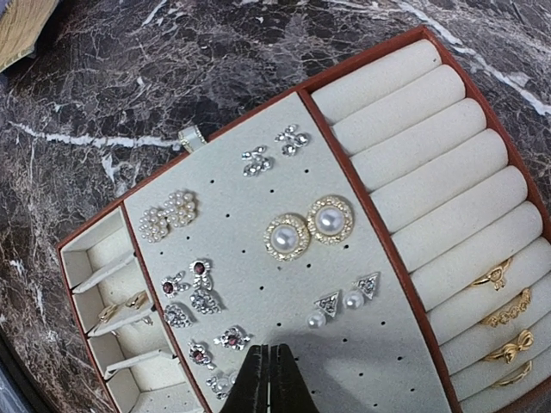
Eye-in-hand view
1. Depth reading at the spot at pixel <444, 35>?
About 111 mm.
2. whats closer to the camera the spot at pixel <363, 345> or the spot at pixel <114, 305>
The spot at pixel <363, 345>.
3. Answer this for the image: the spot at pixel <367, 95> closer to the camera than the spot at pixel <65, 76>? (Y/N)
Y.
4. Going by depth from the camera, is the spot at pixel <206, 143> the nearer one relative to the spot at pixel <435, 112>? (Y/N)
N.
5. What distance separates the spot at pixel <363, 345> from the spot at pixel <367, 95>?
About 88 mm.
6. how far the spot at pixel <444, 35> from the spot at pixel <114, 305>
About 217 mm.
